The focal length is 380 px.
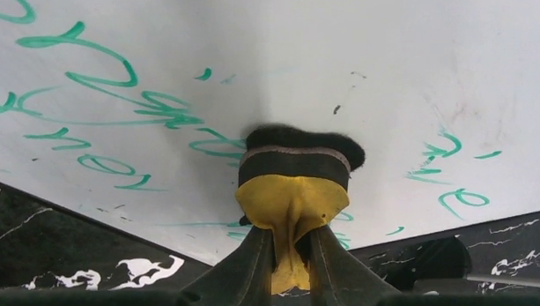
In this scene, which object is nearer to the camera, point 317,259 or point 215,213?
point 317,259

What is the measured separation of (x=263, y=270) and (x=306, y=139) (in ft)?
0.165

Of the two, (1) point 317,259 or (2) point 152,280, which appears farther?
(2) point 152,280

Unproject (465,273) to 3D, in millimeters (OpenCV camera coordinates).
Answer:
(133, 82, 245)

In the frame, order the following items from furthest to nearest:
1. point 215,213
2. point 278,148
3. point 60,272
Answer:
point 60,272 > point 215,213 > point 278,148

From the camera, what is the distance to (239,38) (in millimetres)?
99

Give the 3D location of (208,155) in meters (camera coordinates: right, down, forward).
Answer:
(-0.022, 0.001, 0.141)

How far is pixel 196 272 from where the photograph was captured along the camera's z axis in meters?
0.248

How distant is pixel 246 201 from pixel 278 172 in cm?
1.5

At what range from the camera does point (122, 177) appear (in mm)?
156

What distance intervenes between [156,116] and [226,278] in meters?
0.061

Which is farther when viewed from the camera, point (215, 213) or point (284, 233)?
point (215, 213)

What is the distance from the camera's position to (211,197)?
0.548 ft

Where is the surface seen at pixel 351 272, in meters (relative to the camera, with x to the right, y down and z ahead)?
(0.019, 0.028, 0.087)

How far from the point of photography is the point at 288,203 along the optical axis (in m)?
0.122

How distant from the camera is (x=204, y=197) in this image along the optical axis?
166 mm

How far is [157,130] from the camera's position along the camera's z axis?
129 millimetres

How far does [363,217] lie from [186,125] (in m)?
0.087

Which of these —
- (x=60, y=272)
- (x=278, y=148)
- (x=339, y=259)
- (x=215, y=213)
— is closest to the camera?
(x=339, y=259)

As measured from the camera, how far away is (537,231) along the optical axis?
30.3 cm

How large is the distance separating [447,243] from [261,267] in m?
0.226

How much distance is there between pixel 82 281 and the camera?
0.233 metres

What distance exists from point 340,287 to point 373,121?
5.8 centimetres
